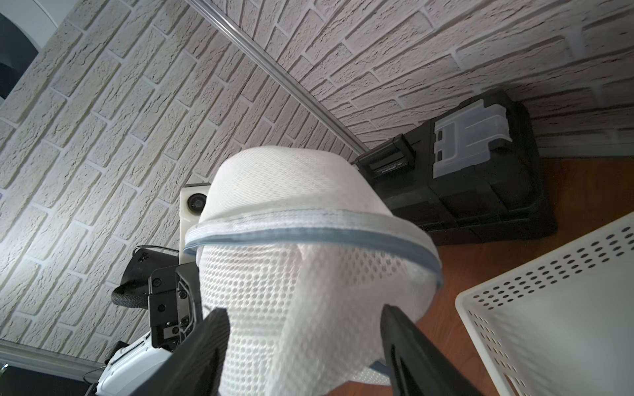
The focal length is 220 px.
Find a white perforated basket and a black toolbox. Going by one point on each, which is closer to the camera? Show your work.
White perforated basket: at (546, 318), depth ≈ 31.7 cm
Black toolbox: at (454, 175), depth ≈ 35.0 cm
Depths: 31.7 < 35.0
Closer: white perforated basket
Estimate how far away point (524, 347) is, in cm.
32.1
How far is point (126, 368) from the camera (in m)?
0.351
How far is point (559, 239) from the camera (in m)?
0.351
